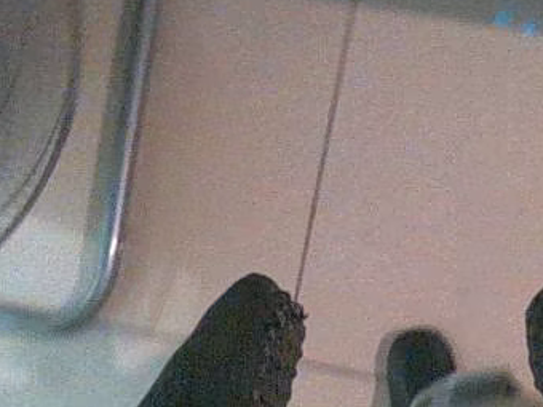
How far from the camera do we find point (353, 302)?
2.052 ft

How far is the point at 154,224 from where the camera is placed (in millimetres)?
676

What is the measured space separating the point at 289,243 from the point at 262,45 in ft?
0.66

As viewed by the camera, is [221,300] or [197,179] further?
[197,179]

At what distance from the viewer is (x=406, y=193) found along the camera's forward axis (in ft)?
2.06

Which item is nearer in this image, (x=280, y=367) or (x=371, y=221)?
(x=280, y=367)

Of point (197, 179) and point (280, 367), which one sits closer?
point (280, 367)

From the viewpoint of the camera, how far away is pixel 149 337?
2.167ft

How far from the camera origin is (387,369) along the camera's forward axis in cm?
60.5

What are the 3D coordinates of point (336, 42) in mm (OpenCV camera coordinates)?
(67, -161, 664)

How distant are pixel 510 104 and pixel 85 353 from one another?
1.623 feet

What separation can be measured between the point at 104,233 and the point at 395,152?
0.29 m

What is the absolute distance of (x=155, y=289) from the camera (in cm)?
66.4

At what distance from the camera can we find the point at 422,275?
24.20 inches

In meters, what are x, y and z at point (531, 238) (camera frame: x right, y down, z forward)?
(0.252, 0.034, 0.600)

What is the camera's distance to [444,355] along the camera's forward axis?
582 mm

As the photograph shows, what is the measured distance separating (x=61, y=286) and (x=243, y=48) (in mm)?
297

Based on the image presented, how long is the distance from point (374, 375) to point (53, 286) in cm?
32.7

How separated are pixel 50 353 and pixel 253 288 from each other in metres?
0.64

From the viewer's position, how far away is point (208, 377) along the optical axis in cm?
7.4

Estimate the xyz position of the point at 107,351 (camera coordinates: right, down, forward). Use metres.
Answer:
(-0.163, 0.151, 0.667)
